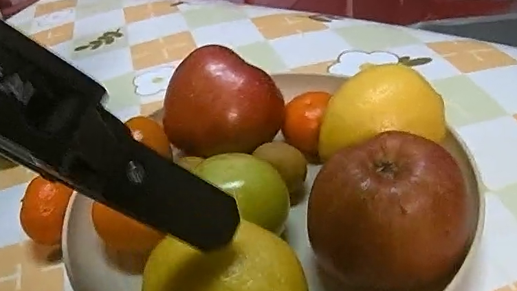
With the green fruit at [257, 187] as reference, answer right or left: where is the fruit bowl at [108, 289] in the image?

left

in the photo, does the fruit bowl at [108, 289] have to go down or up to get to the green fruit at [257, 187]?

up

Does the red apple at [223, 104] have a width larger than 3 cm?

Yep

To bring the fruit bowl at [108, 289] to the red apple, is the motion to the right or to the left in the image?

right

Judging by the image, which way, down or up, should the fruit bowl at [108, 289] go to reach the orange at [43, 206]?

up

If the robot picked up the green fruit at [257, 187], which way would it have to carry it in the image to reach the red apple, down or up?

up

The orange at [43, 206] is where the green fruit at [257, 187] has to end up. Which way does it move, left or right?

left

